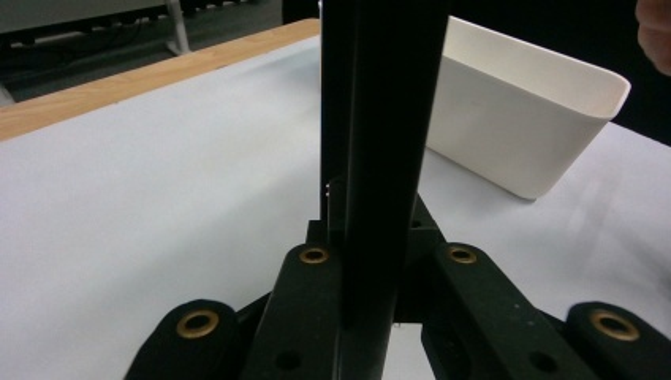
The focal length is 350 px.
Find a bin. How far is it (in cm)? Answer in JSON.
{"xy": [523, 135], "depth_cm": 27.1}
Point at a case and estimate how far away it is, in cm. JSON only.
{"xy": [380, 159], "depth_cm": 6.0}
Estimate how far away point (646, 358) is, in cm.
5.0
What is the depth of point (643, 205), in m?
0.32
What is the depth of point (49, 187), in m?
0.27
